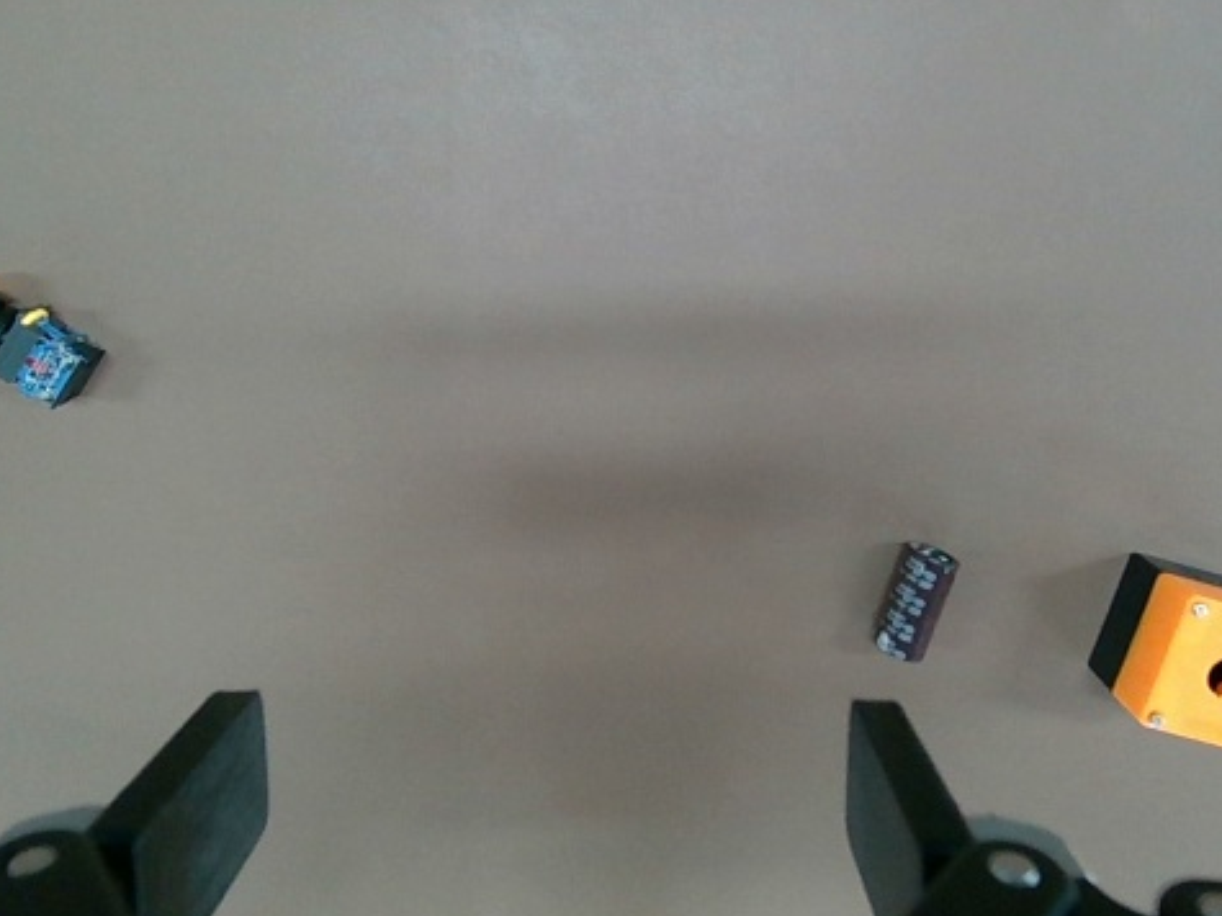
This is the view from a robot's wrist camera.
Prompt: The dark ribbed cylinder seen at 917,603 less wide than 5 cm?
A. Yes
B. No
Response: A

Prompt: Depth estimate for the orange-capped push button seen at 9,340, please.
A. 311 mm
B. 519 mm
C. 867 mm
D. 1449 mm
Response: B

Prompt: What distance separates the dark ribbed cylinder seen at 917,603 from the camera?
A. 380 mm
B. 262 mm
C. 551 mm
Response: C

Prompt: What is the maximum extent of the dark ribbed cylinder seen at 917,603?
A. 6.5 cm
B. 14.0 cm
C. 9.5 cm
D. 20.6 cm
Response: A

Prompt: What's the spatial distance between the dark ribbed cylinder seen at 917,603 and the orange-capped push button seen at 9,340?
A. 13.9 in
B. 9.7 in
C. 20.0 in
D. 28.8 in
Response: C

